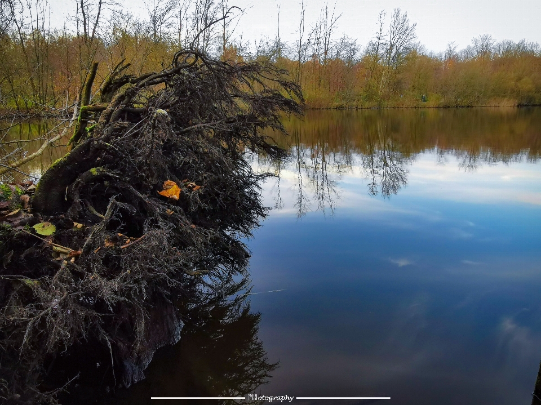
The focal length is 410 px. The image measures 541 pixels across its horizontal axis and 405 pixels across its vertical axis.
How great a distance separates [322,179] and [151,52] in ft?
24.6

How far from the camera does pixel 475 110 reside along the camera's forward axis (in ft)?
116

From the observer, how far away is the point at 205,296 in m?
4.91

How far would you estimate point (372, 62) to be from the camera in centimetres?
4044

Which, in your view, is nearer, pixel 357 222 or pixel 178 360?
pixel 178 360

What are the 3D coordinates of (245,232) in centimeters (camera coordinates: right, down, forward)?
(-38, 45, 615)

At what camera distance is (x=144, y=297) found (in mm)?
3053

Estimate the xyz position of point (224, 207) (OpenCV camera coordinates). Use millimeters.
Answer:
(-577, 57, 5160)

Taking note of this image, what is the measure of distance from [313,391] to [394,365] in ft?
2.72

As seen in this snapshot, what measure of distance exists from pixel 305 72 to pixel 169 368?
37.5 m

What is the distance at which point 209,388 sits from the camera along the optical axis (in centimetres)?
348

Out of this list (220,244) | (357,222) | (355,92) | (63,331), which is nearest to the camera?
(63,331)

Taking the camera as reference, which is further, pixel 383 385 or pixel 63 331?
pixel 383 385

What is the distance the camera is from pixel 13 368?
2.91 meters

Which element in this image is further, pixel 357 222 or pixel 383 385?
pixel 357 222

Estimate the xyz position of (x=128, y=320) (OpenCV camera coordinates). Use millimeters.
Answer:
(-1222, 1016, 3545)

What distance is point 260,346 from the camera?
4.04 meters

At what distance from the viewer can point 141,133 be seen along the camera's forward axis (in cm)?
411

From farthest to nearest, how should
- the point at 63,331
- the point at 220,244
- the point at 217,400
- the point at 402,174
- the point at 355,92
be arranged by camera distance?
the point at 355,92 > the point at 402,174 > the point at 220,244 > the point at 217,400 > the point at 63,331

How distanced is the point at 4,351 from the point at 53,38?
13.4 metres

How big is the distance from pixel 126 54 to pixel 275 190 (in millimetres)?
8000

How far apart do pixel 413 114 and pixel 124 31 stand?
936 inches

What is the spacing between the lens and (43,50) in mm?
12508
